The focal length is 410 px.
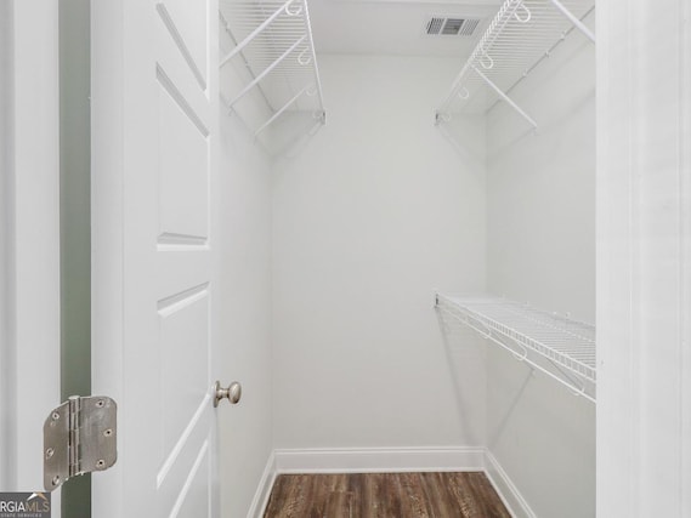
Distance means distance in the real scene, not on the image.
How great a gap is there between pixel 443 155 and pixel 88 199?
219 cm

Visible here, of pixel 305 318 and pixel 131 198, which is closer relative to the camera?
pixel 131 198

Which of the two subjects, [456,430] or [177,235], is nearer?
[177,235]

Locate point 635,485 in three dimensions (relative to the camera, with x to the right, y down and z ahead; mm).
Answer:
(301, 235, 415)

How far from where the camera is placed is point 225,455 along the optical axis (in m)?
1.50

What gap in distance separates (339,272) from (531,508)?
1502 mm

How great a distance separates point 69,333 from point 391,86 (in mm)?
2294

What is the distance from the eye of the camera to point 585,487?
1.42 m

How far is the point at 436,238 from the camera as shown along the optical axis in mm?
2443

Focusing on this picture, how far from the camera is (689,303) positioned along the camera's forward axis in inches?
14.3

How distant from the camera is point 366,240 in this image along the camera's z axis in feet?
8.04

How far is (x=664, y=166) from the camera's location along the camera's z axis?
0.39 m

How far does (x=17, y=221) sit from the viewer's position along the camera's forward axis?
0.37m

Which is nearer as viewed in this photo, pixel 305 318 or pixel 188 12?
pixel 188 12

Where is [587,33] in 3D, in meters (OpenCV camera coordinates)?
(0.68, -0.63, 1.13)

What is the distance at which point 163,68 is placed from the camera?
25.6 inches

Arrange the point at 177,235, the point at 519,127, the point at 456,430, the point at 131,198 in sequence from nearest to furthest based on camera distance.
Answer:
the point at 131,198
the point at 177,235
the point at 519,127
the point at 456,430

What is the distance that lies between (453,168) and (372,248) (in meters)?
0.68

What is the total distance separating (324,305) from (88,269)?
6.47 ft

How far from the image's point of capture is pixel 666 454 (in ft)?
1.25

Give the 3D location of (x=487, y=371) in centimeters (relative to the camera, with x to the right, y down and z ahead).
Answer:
(84, 67, 241)

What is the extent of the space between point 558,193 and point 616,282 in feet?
4.46

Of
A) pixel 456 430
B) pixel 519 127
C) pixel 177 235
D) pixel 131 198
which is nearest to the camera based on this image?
pixel 131 198
